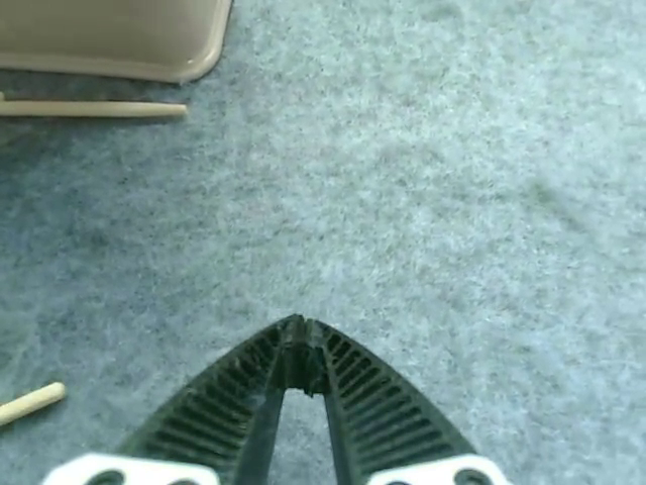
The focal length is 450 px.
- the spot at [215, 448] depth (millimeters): 80
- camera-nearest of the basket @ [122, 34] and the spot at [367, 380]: spot at [367, 380]
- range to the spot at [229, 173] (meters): 0.17
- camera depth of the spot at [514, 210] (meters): 0.17
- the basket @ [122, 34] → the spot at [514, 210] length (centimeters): 16
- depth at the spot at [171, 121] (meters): 0.18
